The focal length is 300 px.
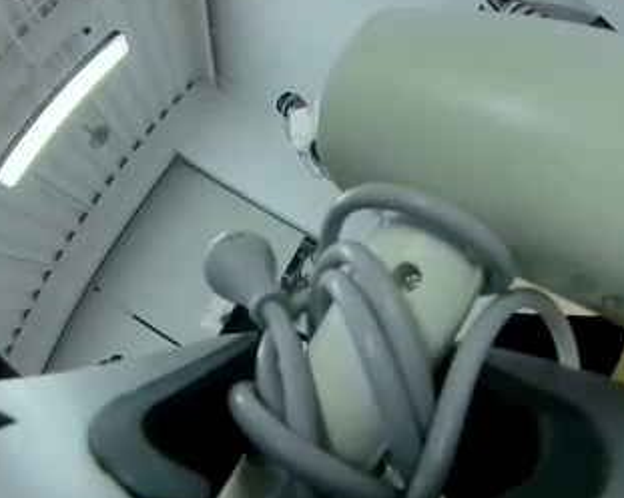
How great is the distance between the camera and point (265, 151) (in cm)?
324.2

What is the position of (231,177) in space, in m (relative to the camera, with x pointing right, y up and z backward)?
(-0.868, 0.743, -3.158)

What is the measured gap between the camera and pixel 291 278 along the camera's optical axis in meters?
3.318

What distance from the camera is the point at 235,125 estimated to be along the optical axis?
320.6cm

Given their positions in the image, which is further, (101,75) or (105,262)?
(105,262)

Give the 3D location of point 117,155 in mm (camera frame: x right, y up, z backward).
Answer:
(-1951, 855, -2687)

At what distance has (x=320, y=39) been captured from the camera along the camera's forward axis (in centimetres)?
201.4

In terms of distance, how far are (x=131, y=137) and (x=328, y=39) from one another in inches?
84.30

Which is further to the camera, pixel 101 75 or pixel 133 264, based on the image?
pixel 133 264

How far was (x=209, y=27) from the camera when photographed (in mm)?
2427

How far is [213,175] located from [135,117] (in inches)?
39.23

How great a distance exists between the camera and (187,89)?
3.088 meters

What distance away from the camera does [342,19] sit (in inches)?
68.86

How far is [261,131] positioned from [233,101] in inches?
20.07

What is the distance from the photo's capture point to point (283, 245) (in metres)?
3.346

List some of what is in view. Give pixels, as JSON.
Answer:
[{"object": "grey cord", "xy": [324, 376]}]

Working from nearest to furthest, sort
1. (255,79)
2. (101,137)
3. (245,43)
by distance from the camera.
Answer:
(101,137), (245,43), (255,79)

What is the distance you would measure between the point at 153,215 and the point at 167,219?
166mm
